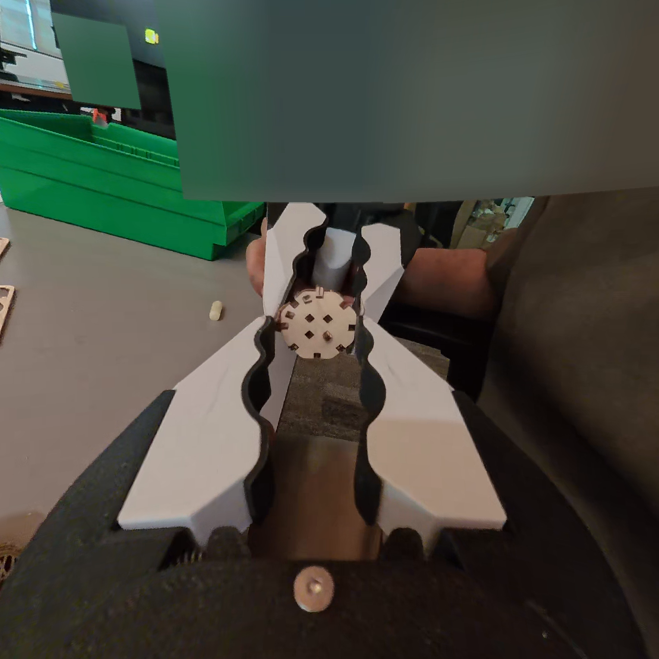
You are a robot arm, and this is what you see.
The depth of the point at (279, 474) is 20.5 cm.
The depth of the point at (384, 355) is 10.8 cm.
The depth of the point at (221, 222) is 42.1 cm.
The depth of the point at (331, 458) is 22.4 cm.
